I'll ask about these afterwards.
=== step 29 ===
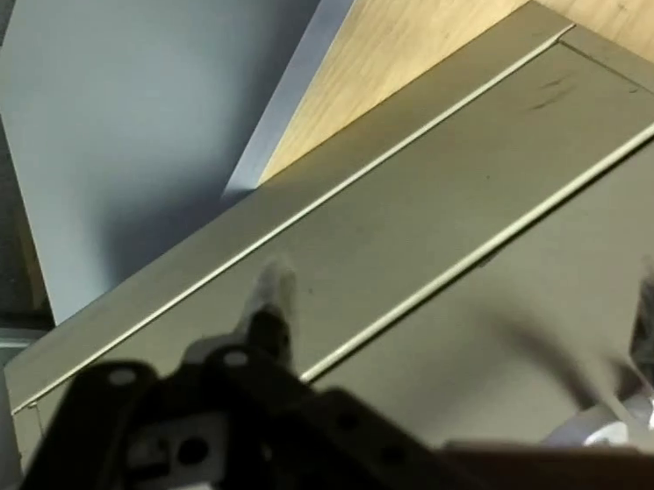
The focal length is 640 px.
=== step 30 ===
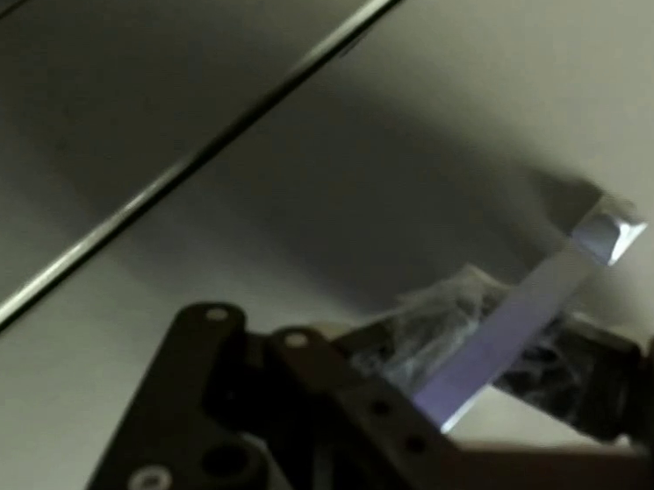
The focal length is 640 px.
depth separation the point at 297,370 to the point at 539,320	27 mm
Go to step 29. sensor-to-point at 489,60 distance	374 mm
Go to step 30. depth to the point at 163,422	97 mm
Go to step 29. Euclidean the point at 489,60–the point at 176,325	233 mm
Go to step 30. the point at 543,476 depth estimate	88 mm
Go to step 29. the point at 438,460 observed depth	83 mm
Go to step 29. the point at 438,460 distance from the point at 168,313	287 mm
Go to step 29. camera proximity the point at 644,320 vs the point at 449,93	The point at 644,320
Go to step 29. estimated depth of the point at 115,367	109 mm
